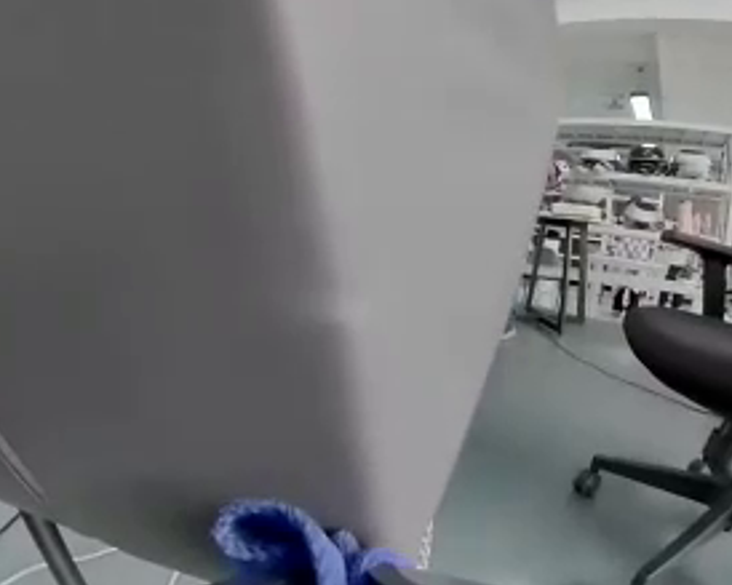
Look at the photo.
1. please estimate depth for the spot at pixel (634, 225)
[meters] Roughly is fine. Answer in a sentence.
It's 3.1 m away.
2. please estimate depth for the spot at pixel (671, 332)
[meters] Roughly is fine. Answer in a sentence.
It's 0.6 m away.
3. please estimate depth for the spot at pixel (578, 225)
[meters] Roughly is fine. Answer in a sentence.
It's 2.5 m away.
